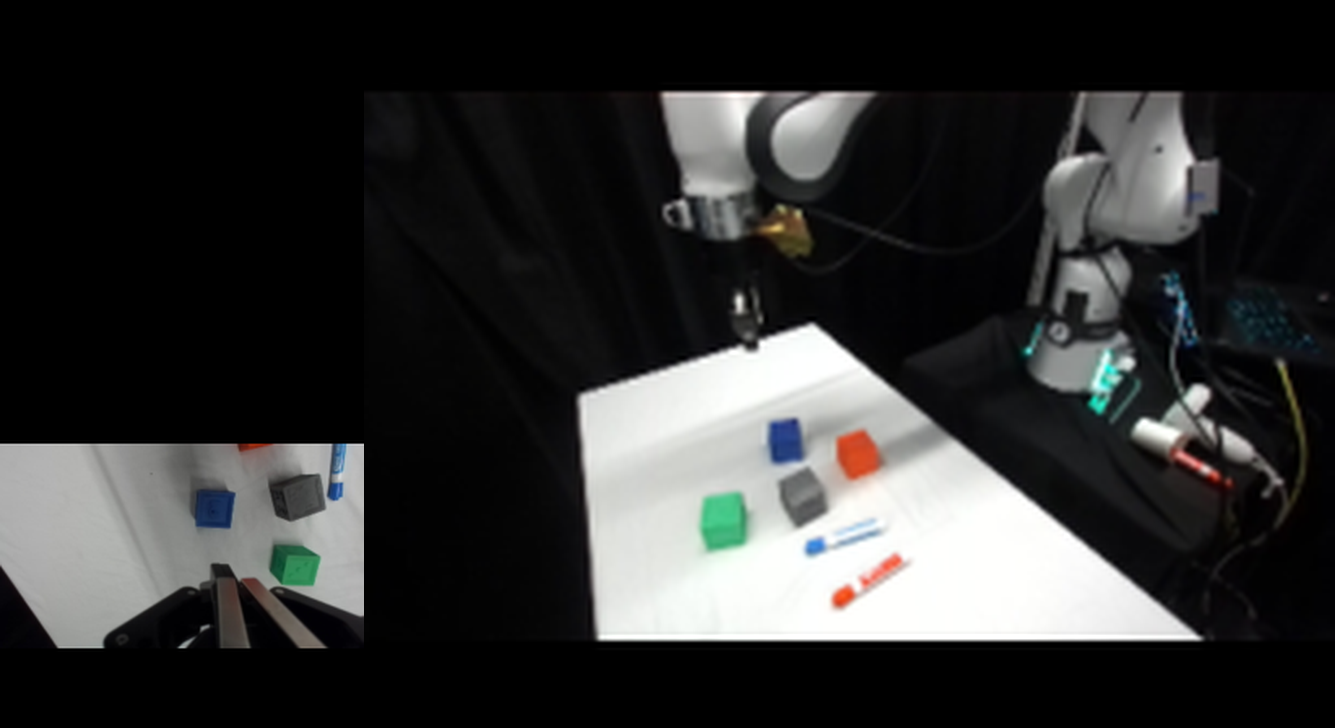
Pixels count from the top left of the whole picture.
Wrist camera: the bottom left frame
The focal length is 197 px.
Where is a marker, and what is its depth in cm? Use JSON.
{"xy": [337, 471], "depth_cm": 31.9}
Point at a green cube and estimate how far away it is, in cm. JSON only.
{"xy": [295, 564], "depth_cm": 33.0}
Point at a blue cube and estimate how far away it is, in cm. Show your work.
Location: (215, 507)
Edges: (195, 508), (233, 508)
Span in the image = 233 − 195 = 38 px
Actual span ≈ 5.7 cm
Distance = focal length × actual span / span in the image = 197 × 5.7 / 38 = 29.6 cm
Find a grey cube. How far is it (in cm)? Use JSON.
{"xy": [298, 496], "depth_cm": 29.6}
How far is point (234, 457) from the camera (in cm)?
32.5
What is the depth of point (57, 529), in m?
0.369
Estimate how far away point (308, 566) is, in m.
0.329
